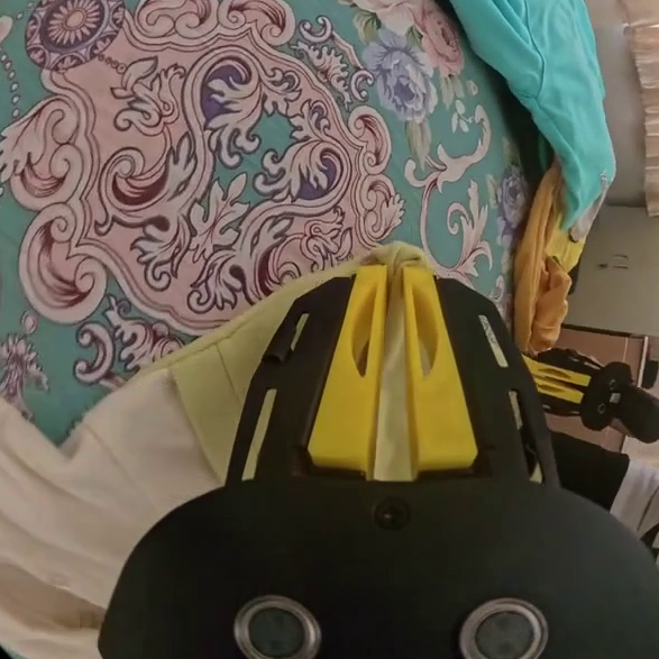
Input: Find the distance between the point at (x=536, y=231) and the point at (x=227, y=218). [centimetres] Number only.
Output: 40.1
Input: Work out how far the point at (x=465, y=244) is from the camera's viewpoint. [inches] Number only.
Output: 11.4
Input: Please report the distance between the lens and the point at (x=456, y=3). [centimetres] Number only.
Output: 18.1
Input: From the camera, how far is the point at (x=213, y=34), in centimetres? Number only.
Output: 11.2
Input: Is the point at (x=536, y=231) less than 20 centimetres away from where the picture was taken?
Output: No
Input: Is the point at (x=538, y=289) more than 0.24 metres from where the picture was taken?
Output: Yes
